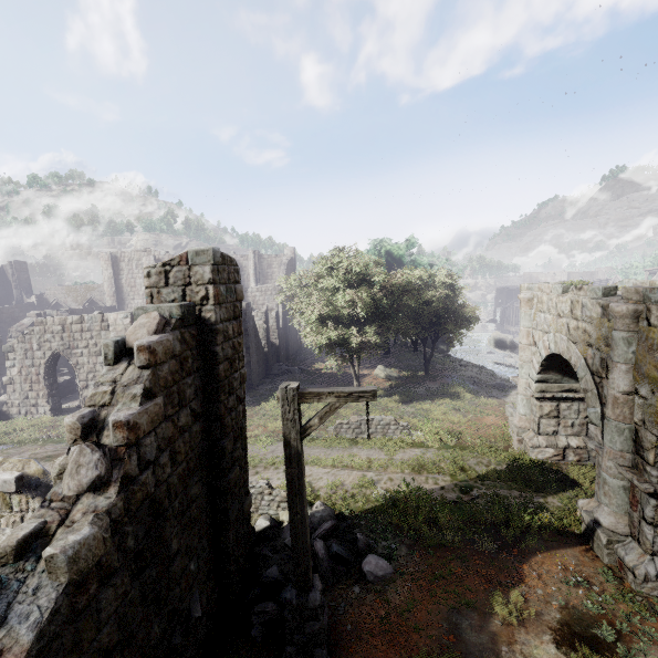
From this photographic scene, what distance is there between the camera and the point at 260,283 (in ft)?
159

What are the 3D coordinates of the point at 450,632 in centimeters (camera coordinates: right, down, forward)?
(217, 543, 632)

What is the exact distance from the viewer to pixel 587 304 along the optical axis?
906 centimetres

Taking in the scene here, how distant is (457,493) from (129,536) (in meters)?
9.12

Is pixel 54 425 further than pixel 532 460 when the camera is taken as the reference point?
Yes

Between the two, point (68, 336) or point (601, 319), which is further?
point (68, 336)

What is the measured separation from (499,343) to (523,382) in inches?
1527

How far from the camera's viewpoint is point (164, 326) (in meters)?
5.38

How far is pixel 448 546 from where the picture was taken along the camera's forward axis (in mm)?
8428

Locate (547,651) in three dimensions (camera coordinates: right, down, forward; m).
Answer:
(3.61, 5.34, 5.87)

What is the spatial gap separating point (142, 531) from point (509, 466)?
36.7ft

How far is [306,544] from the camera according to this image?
5800mm

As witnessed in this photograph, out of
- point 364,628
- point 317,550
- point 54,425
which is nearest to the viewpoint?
point 364,628

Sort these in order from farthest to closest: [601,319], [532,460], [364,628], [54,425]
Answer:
[54,425] > [532,460] > [601,319] > [364,628]

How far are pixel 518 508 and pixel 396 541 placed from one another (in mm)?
3582

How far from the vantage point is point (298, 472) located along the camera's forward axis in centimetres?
564

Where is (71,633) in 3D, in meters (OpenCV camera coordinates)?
(-2.44, 2.87, 3.25)

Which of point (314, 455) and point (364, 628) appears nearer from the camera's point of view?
point (364, 628)

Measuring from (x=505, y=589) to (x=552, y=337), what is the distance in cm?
700

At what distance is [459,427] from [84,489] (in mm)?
14725

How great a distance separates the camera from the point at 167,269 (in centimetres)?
626

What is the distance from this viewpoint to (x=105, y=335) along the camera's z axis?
64.9ft

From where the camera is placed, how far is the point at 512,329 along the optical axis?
75.2 meters
